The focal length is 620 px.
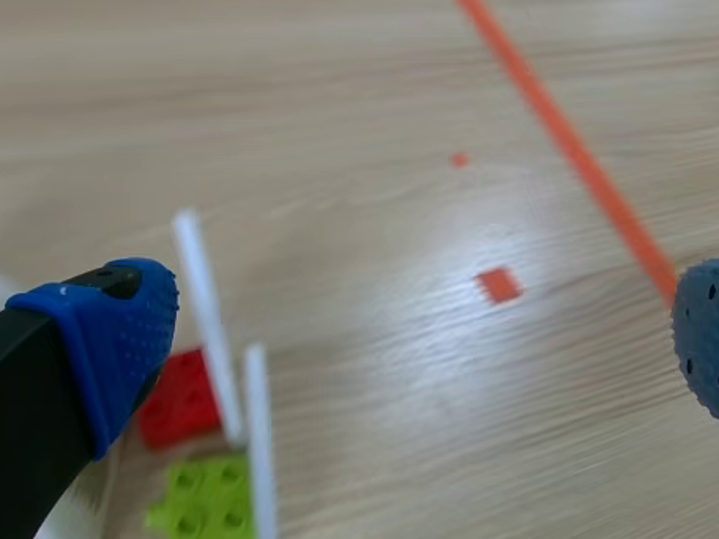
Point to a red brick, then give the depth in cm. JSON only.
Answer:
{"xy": [178, 401], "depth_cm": 25.0}

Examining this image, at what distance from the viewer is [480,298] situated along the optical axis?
0.313 meters

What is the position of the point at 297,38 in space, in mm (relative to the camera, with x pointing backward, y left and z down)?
(-401, 40, -150)

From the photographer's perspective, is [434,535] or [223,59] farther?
[223,59]

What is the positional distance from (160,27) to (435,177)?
19.7 cm

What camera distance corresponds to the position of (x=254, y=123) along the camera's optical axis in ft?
1.163

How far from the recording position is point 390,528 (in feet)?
0.813

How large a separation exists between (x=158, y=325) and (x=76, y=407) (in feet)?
0.071

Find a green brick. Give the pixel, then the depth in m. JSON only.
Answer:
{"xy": [207, 508], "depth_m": 0.233}

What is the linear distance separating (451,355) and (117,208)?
0.179 m

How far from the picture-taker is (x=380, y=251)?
319mm

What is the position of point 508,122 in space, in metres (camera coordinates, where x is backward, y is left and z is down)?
(-0.389, -0.095, -0.094)

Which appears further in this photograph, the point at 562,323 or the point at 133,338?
the point at 562,323

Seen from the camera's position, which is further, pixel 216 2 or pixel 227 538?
pixel 216 2

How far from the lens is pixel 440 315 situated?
11.96 inches

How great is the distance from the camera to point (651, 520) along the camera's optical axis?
26.4cm

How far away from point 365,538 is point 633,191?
25.9cm

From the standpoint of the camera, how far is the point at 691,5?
1.653 ft

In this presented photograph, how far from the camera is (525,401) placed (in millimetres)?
286
